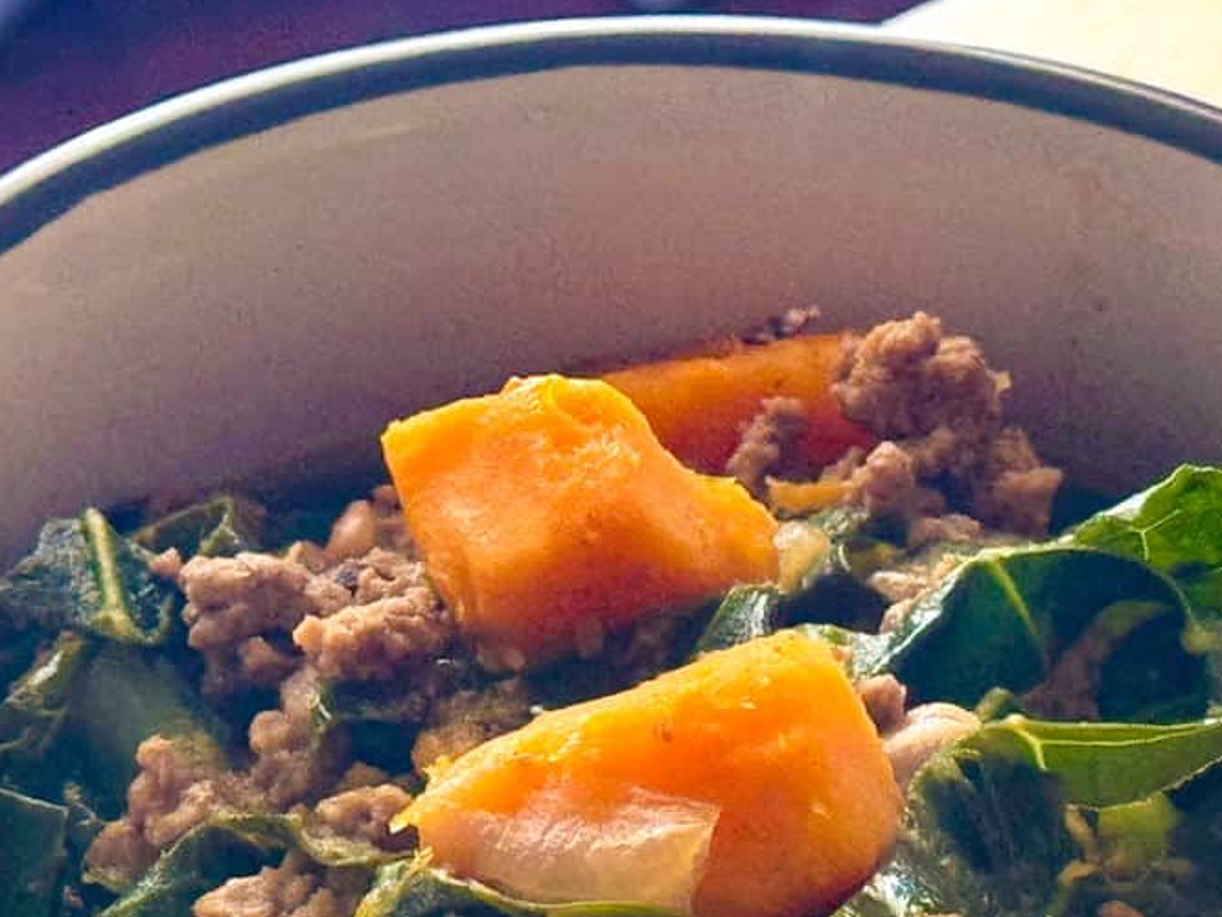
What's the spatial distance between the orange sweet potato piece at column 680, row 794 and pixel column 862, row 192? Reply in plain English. About 7.6 cm, straight-line.
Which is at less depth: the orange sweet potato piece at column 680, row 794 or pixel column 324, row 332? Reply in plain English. The orange sweet potato piece at column 680, row 794 is nearer.
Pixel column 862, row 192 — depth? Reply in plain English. Depth: 26.8 cm.
